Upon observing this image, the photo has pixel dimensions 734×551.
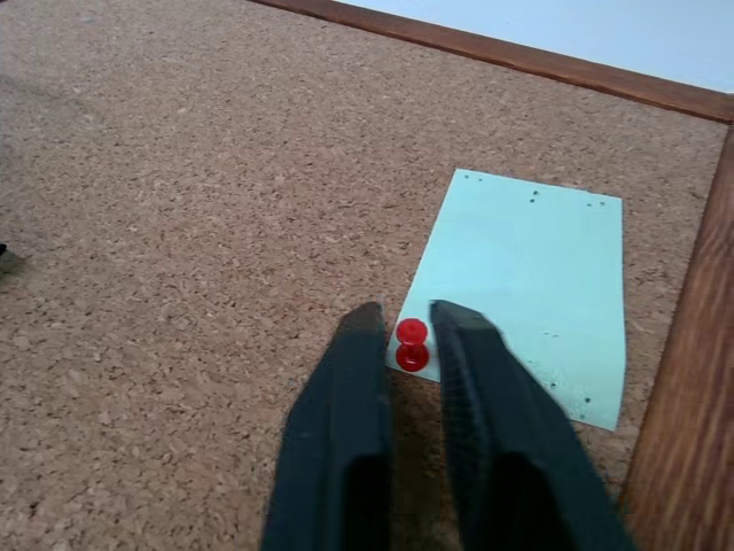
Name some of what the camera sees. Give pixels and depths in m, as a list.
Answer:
- red pushpin [410, 344]: 0.094 m
- green note [539, 287]: 0.115 m

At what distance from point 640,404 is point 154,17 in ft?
0.878

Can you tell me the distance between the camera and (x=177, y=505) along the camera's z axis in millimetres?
85

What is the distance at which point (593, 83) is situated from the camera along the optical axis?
175 mm

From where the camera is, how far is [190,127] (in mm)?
164

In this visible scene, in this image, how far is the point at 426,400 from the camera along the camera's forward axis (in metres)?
0.097

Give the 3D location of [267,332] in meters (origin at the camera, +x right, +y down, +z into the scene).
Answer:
(-0.022, 0.014, 0.108)

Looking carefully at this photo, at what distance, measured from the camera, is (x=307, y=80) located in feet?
0.601

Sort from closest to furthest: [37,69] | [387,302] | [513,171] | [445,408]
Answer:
[445,408], [387,302], [513,171], [37,69]

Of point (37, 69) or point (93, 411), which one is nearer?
point (93, 411)

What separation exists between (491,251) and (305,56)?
130mm

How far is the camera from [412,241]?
0.413ft

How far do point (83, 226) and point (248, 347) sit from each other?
0.228 feet

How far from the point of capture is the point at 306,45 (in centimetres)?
20.4

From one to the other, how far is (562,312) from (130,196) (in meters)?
0.130

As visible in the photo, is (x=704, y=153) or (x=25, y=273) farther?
(x=704, y=153)

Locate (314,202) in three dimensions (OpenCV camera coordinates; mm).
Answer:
(-14, -22, 137)

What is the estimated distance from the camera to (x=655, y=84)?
17.2cm
